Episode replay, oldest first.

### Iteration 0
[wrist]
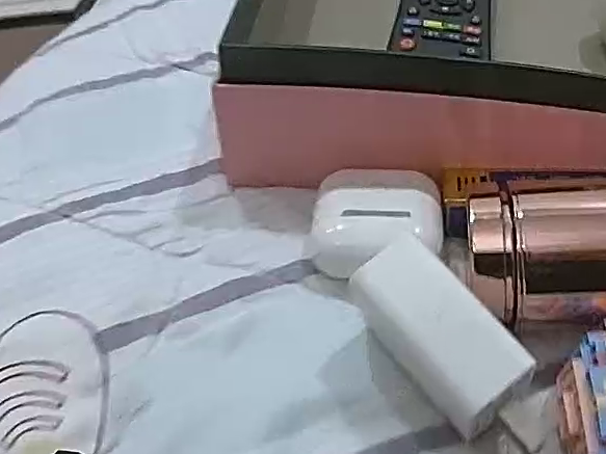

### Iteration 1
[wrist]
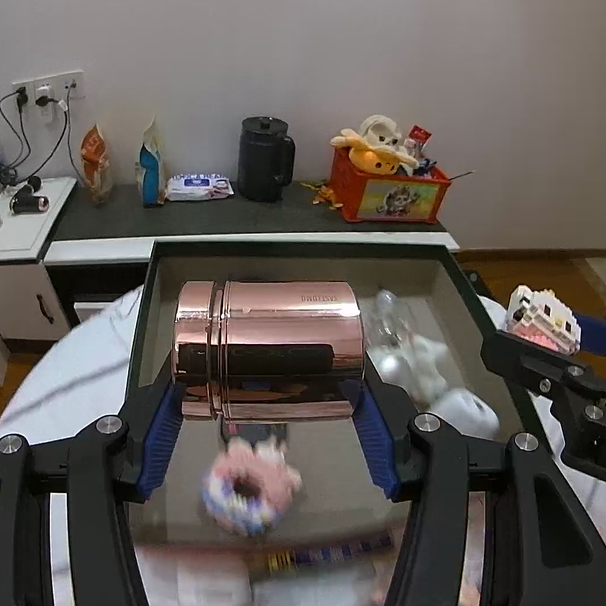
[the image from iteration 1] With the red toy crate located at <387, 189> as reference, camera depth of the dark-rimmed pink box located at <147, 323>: closer.
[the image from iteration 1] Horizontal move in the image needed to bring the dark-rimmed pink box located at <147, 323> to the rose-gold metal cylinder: right.
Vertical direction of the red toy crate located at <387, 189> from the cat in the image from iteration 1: up
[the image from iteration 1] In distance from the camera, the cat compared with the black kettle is closer.
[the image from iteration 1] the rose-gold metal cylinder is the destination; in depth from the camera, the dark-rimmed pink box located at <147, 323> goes closer
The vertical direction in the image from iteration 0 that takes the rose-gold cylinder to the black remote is up.
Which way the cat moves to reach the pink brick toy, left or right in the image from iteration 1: left.
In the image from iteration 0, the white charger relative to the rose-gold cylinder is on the left.
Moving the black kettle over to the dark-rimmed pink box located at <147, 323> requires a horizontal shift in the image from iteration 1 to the left.
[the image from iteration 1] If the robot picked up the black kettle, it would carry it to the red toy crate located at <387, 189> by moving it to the right in the frame.
